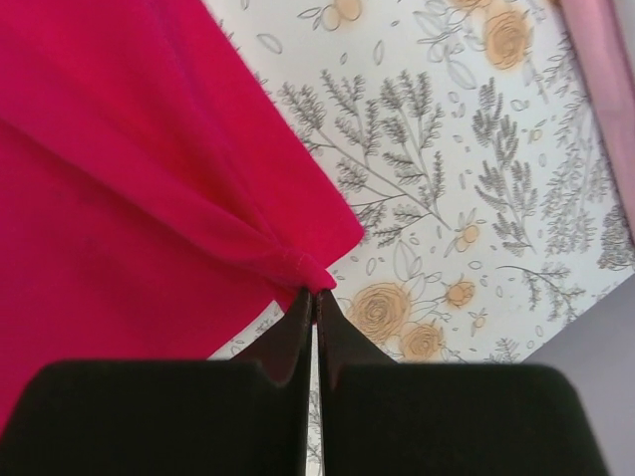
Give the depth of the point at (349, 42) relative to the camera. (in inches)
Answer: 7 in
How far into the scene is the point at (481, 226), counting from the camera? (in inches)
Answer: 9 in
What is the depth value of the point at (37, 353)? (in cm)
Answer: 17 cm
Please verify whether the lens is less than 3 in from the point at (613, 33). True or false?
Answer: false
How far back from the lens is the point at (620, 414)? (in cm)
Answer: 30 cm
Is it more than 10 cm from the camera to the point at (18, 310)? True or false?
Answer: true
